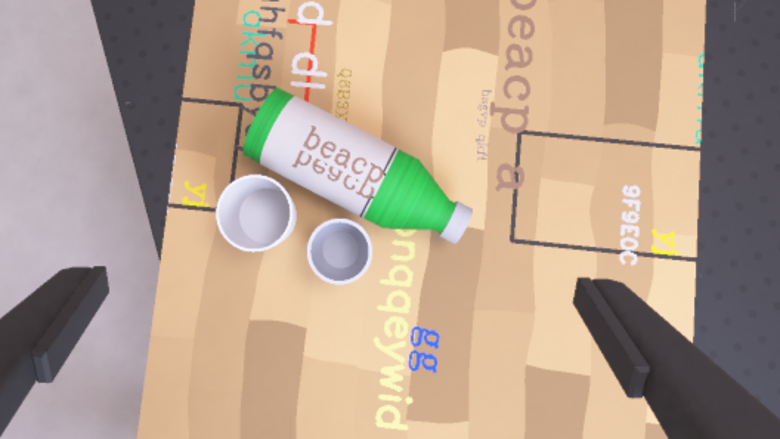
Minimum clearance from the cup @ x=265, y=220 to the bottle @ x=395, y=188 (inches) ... 0.3 inches
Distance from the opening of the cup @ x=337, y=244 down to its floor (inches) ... 1.9 inches
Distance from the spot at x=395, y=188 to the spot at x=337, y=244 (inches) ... 3.1 inches
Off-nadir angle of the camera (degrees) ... 4 deg
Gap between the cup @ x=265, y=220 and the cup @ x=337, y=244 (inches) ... 0.6 inches
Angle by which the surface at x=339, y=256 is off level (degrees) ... 0 deg
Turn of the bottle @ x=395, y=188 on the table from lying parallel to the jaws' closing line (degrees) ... 26 deg
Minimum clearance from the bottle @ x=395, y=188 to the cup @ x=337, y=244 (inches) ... 0.3 inches
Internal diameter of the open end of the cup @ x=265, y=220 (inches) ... 2.0 inches
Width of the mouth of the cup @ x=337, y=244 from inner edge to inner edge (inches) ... 1.6 inches
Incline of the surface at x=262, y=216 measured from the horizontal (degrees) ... 0 deg
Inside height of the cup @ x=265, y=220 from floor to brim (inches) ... 2.5 inches
